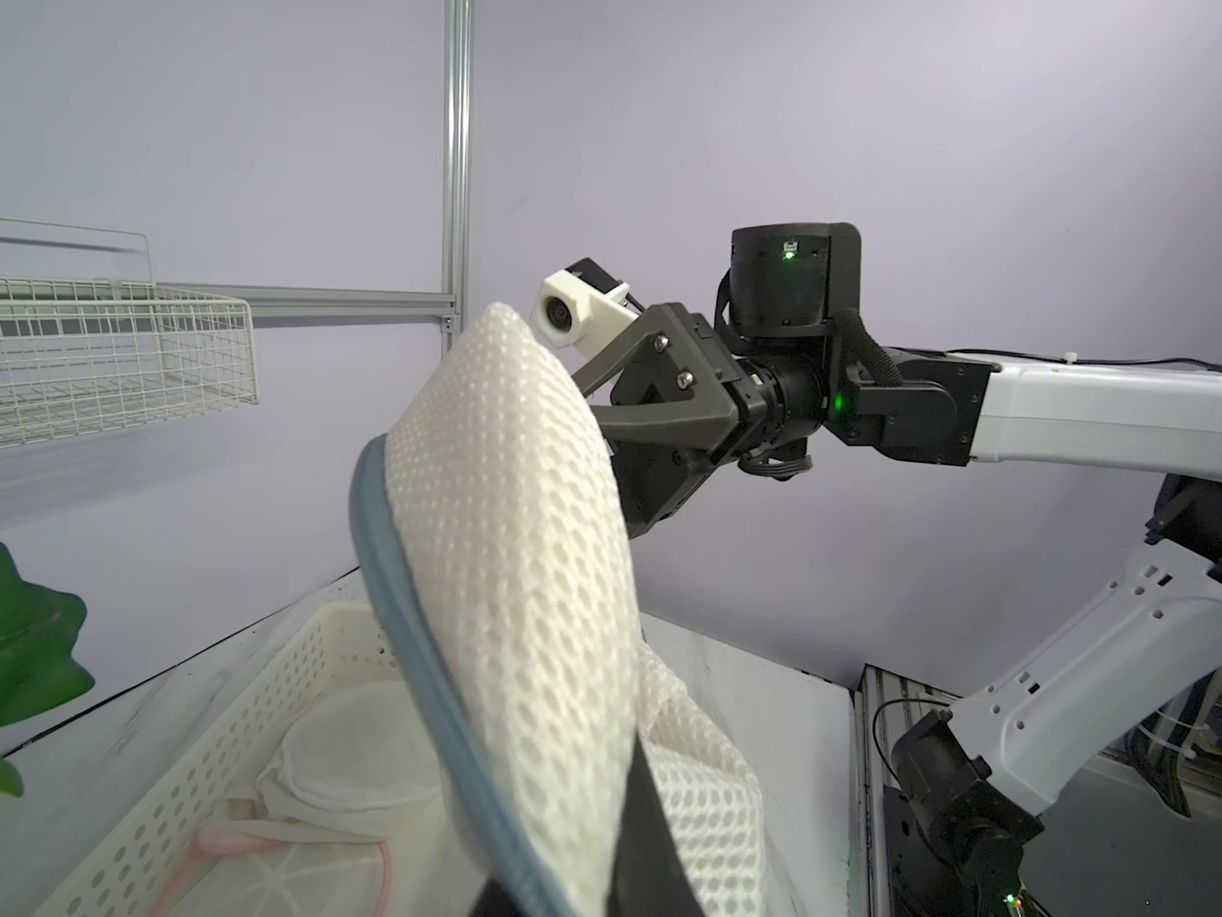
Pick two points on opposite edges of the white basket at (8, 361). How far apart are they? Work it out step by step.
Real size ≈ 12.9 cm
Edges: (65, 280), (65, 436)
Size in pixels = 436 - 280 = 156 px
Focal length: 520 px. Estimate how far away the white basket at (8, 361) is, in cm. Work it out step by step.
Depth = focal length * real size / size in pixels = 520 * 12.9 / 156 = 43.0 cm
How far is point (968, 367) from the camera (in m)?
0.280
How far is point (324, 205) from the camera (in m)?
0.625
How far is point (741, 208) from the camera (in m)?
0.655
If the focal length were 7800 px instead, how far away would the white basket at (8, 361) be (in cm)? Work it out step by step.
Depth = focal length * real size / size in pixels = 7800 * 12.9 / 156 = 645.0 cm
